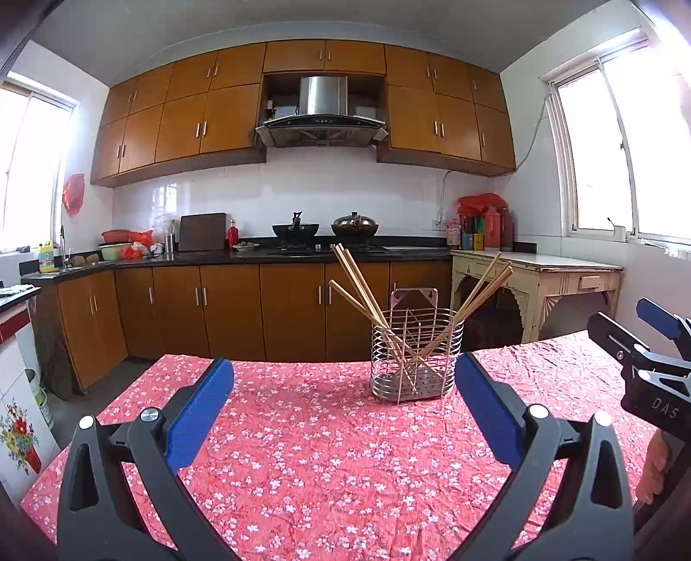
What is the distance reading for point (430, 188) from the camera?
204.3 centimetres

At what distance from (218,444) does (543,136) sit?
7.529 ft

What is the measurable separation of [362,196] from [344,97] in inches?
31.25

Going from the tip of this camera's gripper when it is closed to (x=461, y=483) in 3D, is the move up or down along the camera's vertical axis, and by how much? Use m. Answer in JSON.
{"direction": "down", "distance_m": 0.186}

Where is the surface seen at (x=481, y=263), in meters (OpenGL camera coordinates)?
(0.669, 0.086, -1.184)

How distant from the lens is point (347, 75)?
1521mm

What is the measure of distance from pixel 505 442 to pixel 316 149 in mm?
2150

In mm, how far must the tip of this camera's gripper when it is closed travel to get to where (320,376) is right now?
364

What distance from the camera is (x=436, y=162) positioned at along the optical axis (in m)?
1.838

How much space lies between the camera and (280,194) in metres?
1.934

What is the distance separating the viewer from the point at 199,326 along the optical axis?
146.8 cm

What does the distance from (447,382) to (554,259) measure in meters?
1.170

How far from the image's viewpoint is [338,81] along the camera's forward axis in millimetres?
1535

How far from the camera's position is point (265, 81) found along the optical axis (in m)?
1.482

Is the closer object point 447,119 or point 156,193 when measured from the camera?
point 447,119

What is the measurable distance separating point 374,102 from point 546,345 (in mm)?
2134

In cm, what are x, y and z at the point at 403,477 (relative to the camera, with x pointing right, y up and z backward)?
(6.4, -21.6, -23.0)

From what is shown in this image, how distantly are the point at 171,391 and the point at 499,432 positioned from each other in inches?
18.51

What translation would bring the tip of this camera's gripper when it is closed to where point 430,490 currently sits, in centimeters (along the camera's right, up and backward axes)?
(9.0, -18.6, -7.4)

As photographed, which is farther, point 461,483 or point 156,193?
point 156,193

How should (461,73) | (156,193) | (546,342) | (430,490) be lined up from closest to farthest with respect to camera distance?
(430,490)
(546,342)
(461,73)
(156,193)

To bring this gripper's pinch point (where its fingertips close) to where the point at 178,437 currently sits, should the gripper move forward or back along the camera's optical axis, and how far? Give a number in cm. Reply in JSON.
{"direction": "back", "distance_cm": 6.9}

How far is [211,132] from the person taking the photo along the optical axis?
4.765ft

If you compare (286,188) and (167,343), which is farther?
(286,188)

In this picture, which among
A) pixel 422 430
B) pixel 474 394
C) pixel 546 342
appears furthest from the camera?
pixel 546 342

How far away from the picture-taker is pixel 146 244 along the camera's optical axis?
174.0 centimetres

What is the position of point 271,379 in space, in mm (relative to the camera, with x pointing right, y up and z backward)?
(-133, -178, -442)
